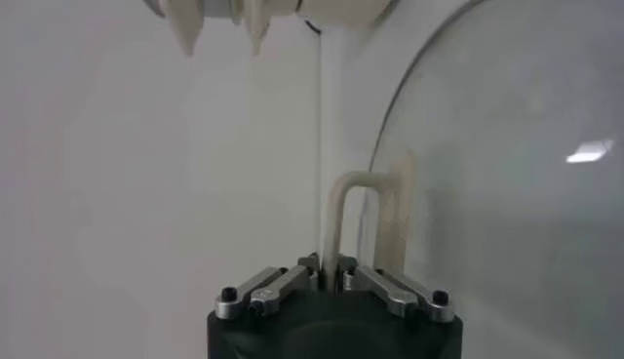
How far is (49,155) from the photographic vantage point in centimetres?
56.7

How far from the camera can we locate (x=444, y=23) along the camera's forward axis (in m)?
0.229

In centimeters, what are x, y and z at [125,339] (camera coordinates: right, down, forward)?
(-33.8, 28.3, 57.0)

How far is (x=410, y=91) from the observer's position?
275mm

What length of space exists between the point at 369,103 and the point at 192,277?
446mm

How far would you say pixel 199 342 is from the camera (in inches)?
22.89

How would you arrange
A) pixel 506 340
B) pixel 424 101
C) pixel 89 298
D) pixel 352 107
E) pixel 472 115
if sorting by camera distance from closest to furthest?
pixel 506 340, pixel 472 115, pixel 424 101, pixel 352 107, pixel 89 298

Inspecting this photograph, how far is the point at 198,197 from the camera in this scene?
589 mm

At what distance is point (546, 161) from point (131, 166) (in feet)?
2.020

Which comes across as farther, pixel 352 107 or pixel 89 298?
pixel 89 298

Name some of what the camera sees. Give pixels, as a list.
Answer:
- glass (508, 184)

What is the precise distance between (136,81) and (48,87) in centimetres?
15.1

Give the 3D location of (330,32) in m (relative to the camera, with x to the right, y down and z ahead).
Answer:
(0.028, -0.249, 0.537)

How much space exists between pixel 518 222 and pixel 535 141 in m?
0.042

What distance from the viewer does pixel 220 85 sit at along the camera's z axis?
598 millimetres

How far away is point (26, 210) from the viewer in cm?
56.1

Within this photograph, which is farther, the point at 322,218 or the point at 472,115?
the point at 322,218

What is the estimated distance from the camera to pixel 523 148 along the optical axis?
162 mm
